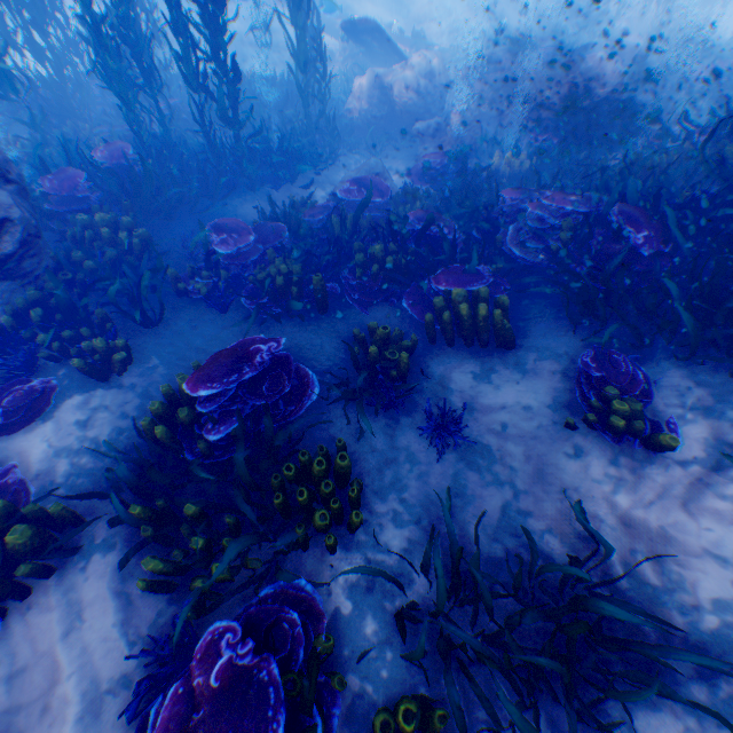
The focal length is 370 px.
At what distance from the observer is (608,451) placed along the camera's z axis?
152 inches

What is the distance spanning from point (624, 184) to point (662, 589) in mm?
5399

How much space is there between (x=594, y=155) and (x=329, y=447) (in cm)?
1143

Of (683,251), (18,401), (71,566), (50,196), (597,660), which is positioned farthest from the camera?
(50,196)

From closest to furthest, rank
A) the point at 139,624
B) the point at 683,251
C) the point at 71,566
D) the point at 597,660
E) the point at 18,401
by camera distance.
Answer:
the point at 597,660
the point at 139,624
the point at 71,566
the point at 683,251
the point at 18,401

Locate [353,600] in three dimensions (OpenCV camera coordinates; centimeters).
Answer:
(-12, 218, 341)

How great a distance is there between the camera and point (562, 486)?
12.5ft

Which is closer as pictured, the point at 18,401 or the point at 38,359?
the point at 18,401

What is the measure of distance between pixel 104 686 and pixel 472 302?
5755 millimetres

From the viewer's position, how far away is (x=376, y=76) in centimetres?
1173

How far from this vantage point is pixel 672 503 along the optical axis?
3473mm

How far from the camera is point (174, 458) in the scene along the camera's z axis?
4.33m

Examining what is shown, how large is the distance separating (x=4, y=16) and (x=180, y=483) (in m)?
11.9

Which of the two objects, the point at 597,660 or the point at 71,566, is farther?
the point at 71,566

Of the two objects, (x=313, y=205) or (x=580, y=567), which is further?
(x=313, y=205)

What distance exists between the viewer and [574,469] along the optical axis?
3881 millimetres

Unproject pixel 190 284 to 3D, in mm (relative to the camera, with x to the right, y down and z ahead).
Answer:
(-3193, -1487, 6656)

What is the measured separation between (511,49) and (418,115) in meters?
4.37

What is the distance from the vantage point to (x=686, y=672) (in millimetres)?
2848

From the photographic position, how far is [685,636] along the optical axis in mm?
2969

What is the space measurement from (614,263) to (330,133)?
9460 millimetres

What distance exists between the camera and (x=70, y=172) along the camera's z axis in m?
6.56

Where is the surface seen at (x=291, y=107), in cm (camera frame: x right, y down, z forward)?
(-249, -860, 1216)
